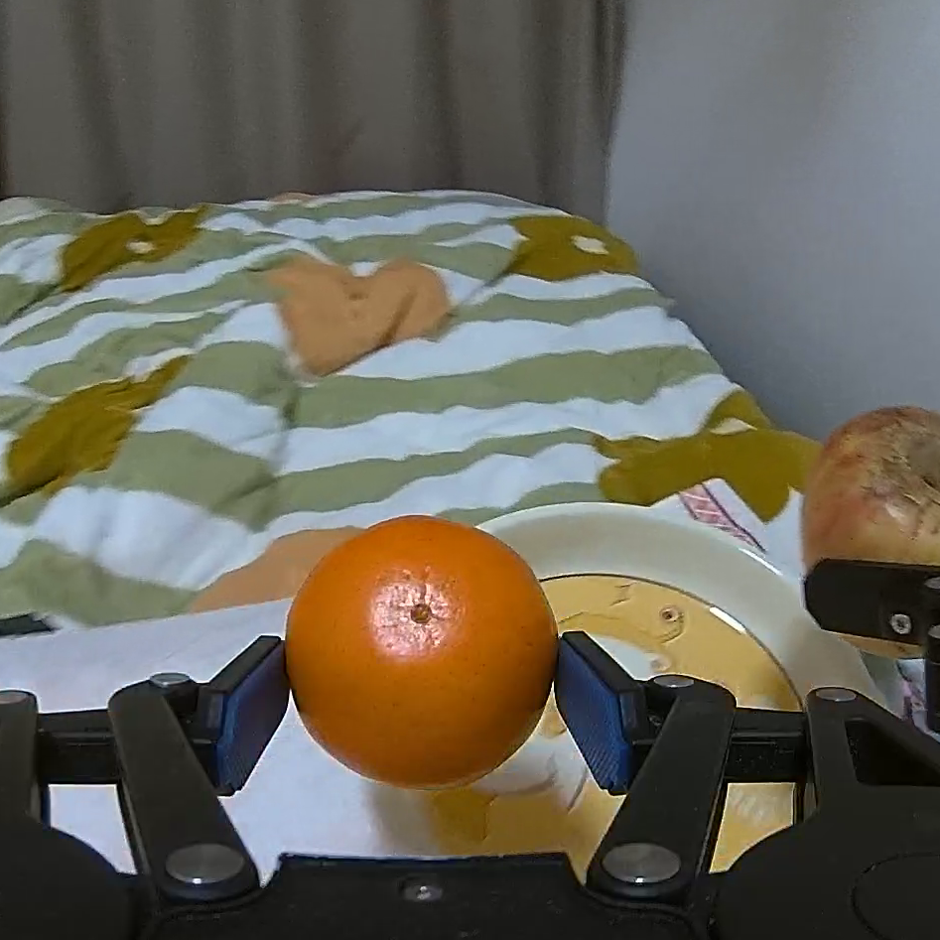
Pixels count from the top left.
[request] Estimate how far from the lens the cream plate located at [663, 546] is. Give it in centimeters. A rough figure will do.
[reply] Looks like 31 centimeters.
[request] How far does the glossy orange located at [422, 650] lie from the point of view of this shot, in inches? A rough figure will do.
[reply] It's roughly 5 inches from the lens.
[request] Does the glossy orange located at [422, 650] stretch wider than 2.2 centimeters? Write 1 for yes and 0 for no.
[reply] 1
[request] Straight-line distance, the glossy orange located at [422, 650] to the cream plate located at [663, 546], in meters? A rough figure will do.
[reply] It comes to 0.22 meters.
